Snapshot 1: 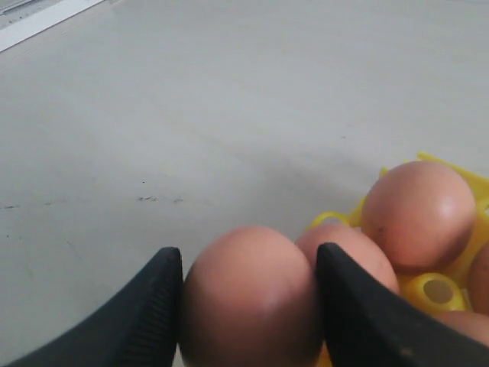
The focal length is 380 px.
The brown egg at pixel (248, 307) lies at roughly 4 in from the camera.
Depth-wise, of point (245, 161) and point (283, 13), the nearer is point (245, 161).
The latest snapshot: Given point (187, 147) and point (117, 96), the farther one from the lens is point (117, 96).
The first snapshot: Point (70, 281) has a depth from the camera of 9 in.
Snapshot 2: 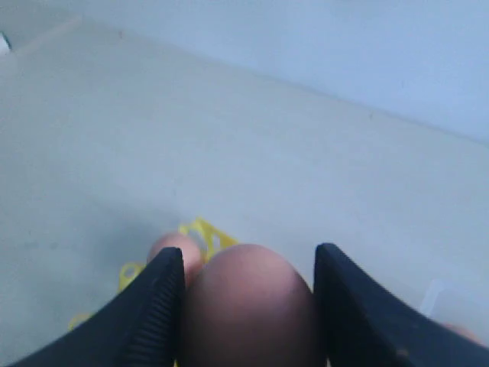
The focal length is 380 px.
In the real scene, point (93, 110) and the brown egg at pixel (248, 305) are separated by 20 in, point to point.
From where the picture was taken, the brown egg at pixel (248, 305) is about 4 in away.
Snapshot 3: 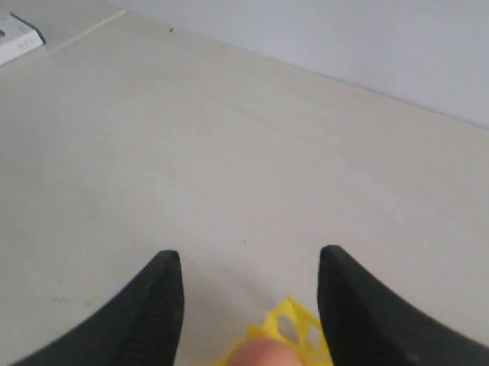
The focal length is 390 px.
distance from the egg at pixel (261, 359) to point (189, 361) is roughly 4 in
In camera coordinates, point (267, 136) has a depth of 16 in.
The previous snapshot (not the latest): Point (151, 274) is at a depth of 4 in.
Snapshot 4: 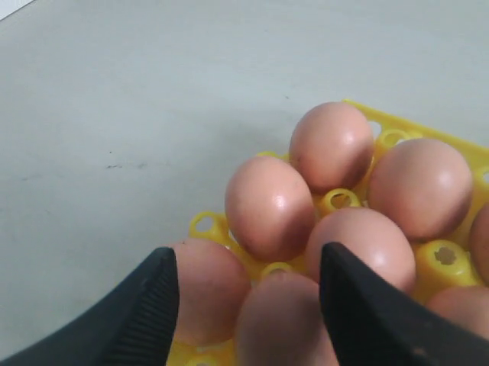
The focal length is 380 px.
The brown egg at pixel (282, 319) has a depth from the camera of 5 in.
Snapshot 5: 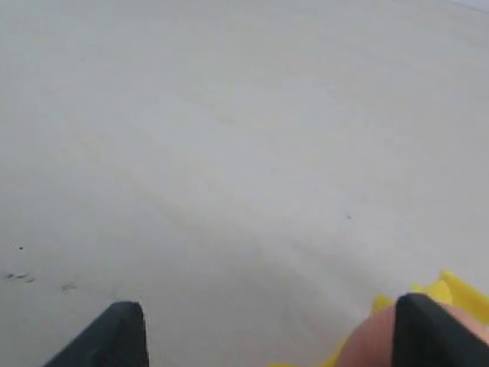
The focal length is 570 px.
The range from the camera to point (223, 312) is 9 in.
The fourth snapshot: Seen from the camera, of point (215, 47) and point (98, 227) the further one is point (215, 47).
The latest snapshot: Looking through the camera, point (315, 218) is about 11 in away.
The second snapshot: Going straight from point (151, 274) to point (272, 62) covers 18 in.
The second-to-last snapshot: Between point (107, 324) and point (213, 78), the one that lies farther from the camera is point (213, 78).
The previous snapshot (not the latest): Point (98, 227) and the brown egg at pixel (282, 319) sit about 7 in from each other.
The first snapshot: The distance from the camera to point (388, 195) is 6 in.
